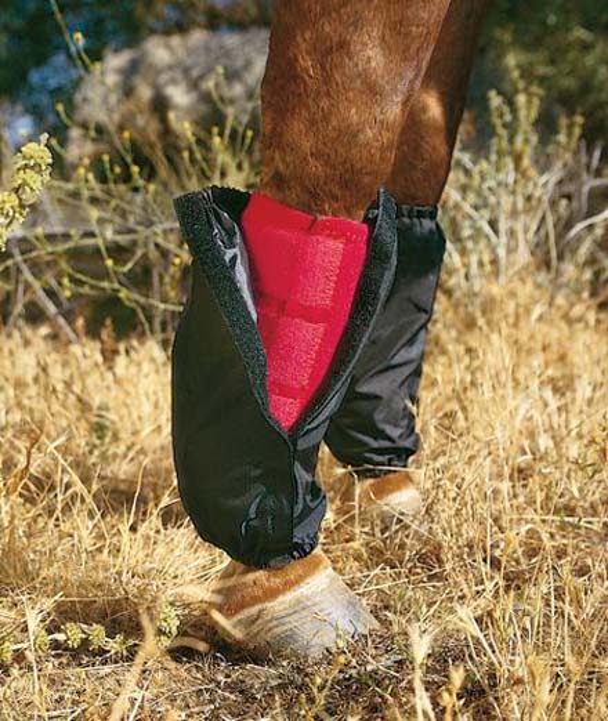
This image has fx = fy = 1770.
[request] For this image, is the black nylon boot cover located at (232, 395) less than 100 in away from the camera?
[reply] yes
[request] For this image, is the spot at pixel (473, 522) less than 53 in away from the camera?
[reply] no
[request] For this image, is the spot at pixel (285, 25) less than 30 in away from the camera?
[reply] no
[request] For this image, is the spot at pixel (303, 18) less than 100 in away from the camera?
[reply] yes
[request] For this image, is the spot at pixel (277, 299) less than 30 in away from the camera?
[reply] no
